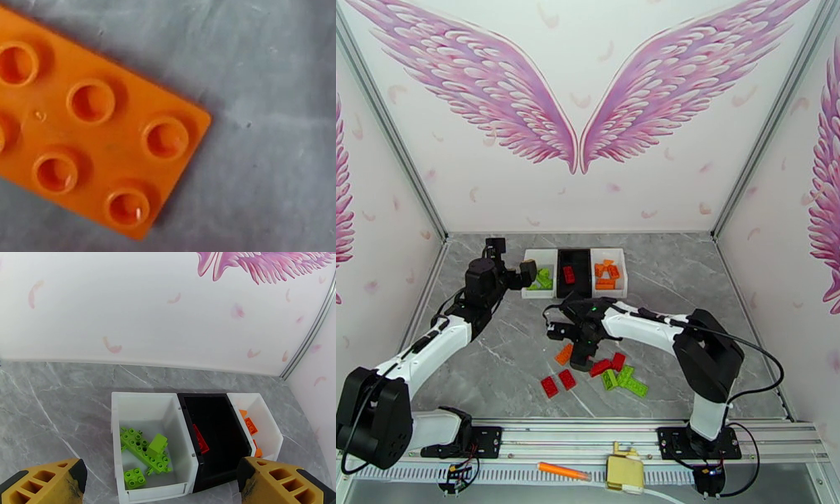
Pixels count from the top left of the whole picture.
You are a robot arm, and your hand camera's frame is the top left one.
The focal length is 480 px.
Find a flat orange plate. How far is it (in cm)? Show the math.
Position in the image: (44, 110)
Edge pixels: (7, 179), (77, 42)
Span in the image = sqrt((77 - 7)^2 + (179 - 42)^2) = 154 px
True span ≈ 3.2 cm
Depth = focal length * true span / span in the image = 480 * 3.2 / 154 = 10.0 cm
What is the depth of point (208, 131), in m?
0.11
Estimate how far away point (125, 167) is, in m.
0.10
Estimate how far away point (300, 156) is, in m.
0.11
